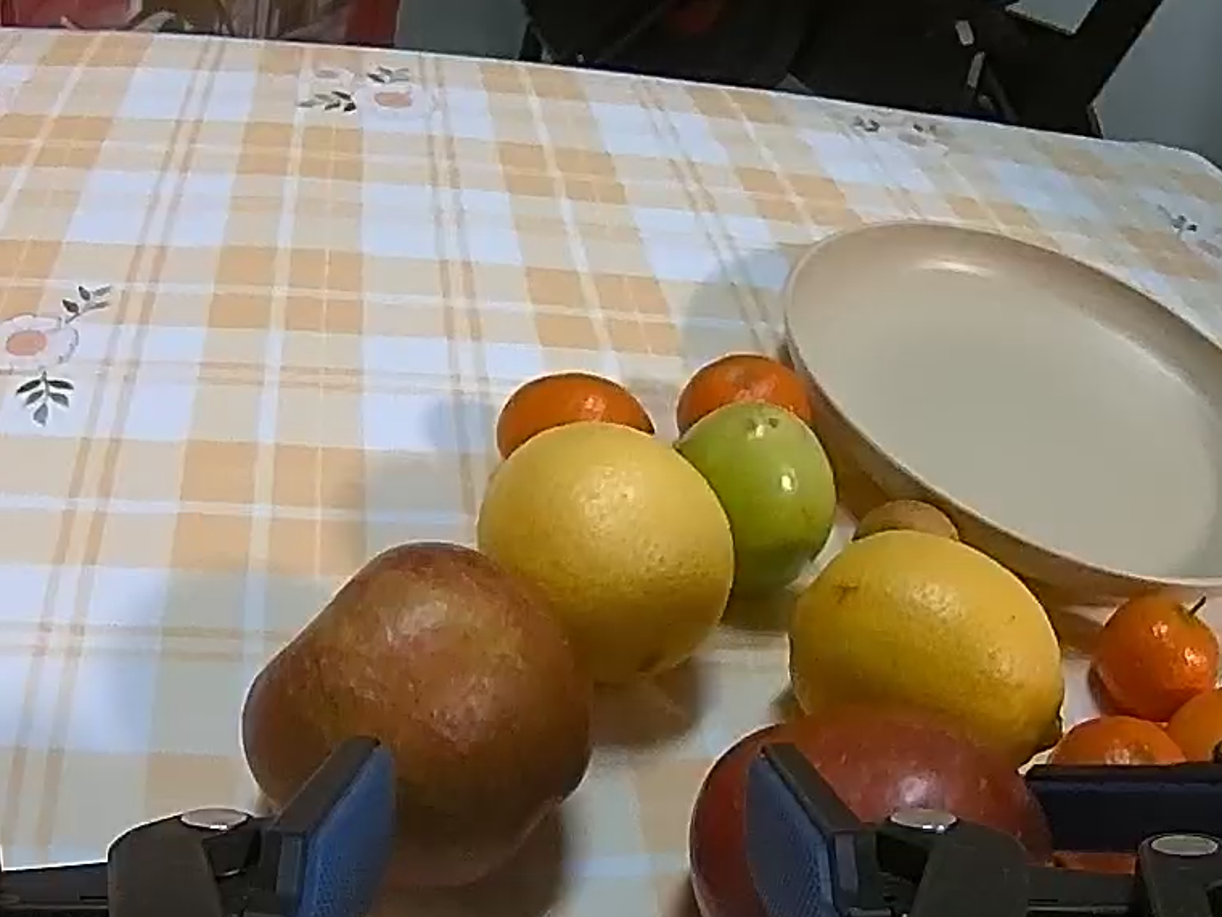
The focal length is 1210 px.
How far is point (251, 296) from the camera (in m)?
0.370
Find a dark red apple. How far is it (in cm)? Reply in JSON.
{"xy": [888, 761], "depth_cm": 18.2}
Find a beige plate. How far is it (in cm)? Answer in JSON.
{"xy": [994, 377], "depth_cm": 40.2}
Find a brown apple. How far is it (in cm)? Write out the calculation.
Location: (431, 653)
Edges: (315, 616), (537, 822)
Size in pixels = √((537 - 315)² + (822 - 616)²) = 303 px
Actual size ≈ 5.3 cm
Depth = focal length · actual size / size in pixels = 1210 · 5.3 / 303 = 21.2 cm
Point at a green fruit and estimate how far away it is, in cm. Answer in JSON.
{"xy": [770, 478], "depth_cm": 28.5}
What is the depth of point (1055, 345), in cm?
42.6
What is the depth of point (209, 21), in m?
0.903
